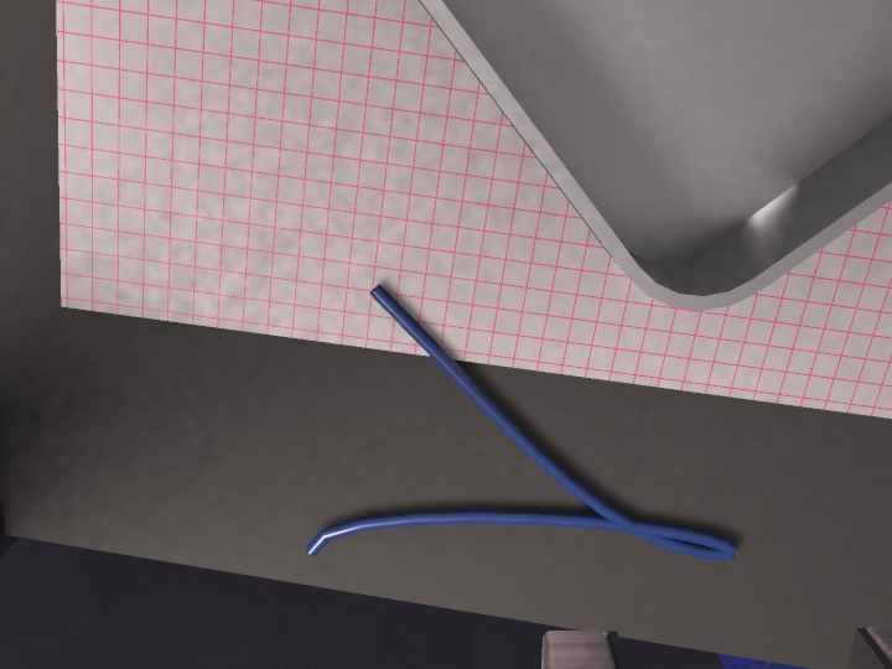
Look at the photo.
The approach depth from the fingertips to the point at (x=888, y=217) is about 21.4 cm.
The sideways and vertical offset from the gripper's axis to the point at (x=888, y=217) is 13.4 cm right and 0.4 cm up.
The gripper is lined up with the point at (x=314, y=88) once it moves 7.3 cm left and 4.9 cm up.
